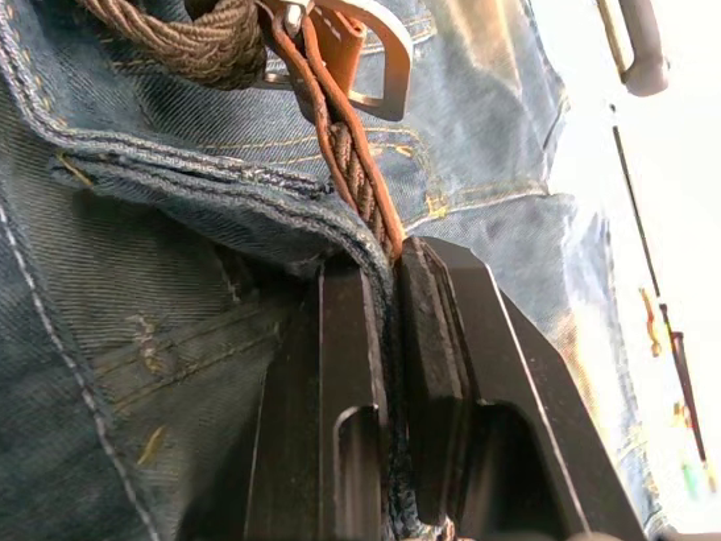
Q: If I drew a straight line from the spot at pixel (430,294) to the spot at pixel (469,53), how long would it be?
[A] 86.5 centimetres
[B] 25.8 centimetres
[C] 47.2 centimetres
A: B
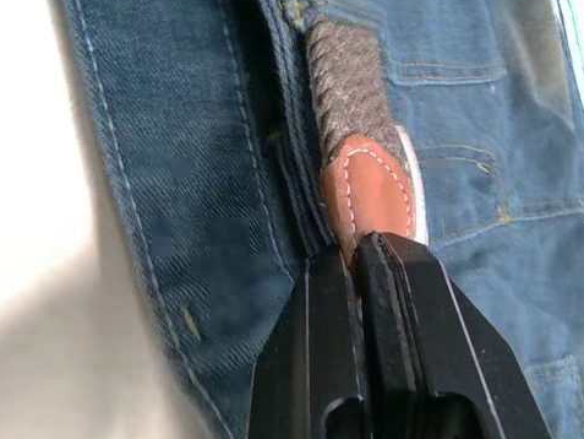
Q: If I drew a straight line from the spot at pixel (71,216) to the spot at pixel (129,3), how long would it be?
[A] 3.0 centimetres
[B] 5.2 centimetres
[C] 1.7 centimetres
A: B
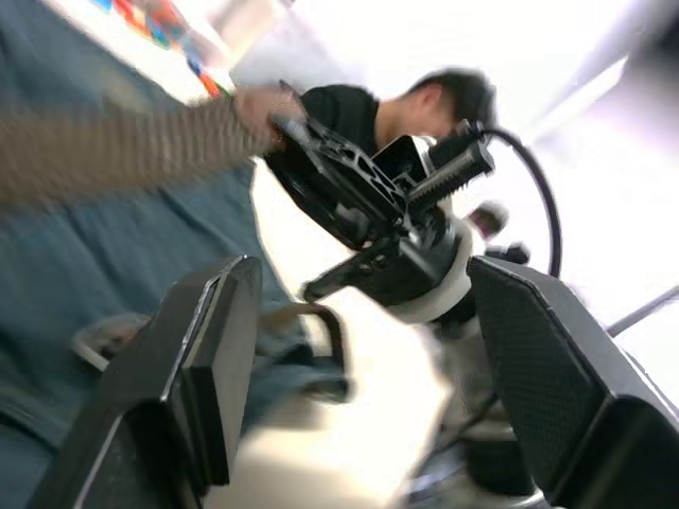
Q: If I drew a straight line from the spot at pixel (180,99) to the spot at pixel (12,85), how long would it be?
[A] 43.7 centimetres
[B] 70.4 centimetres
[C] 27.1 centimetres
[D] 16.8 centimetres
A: C
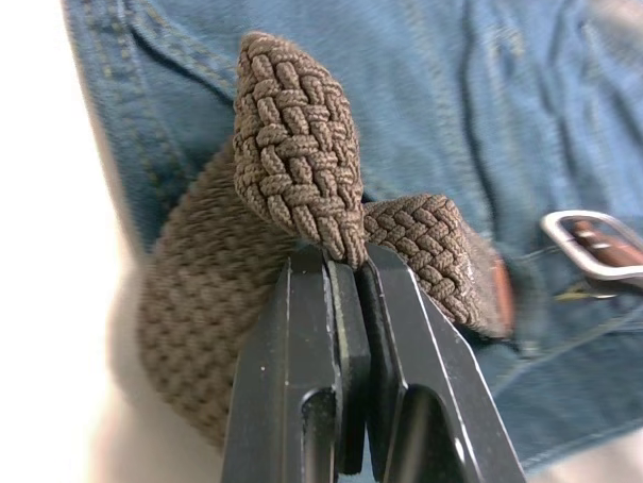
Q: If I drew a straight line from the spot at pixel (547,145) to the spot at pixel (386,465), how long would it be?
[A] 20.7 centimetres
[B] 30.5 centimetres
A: A
